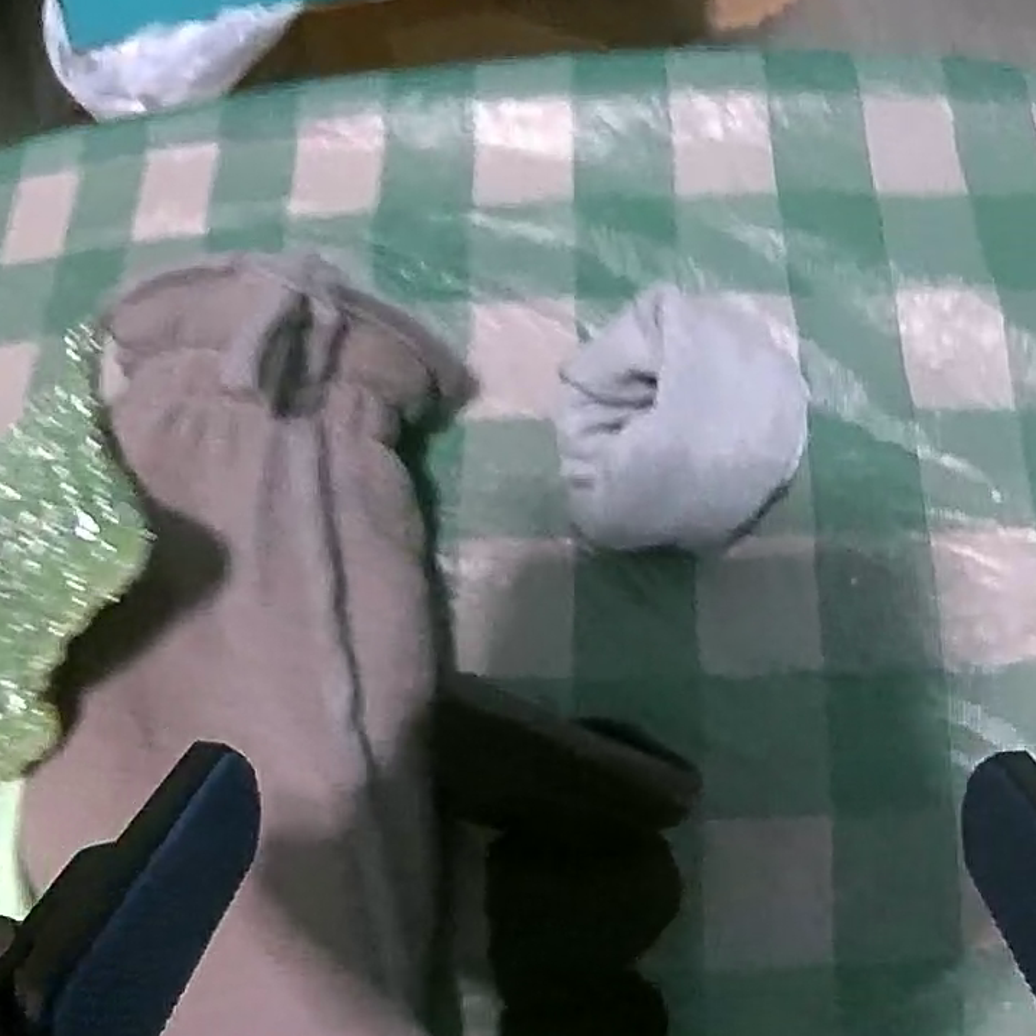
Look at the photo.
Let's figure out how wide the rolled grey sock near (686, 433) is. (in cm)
It's about 6.0 cm across.
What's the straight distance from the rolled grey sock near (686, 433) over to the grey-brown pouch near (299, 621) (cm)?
It comes to 9.2 cm.
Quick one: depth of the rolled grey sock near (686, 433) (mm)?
189 mm, roughly.
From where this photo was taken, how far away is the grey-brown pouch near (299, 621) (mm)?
It's roughly 182 mm from the lens.
